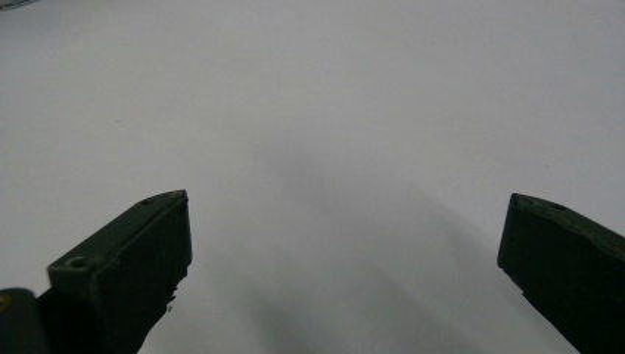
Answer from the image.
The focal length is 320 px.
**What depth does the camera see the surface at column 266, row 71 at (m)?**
0.200 metres from the camera.

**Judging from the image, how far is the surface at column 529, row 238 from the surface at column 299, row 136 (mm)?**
About 114 millimetres.

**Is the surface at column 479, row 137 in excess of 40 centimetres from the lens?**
no

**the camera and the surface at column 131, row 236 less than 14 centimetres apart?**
yes

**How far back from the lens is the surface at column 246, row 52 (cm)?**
21.1 centimetres, roughly.

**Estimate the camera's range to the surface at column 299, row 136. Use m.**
0.168 metres or so.

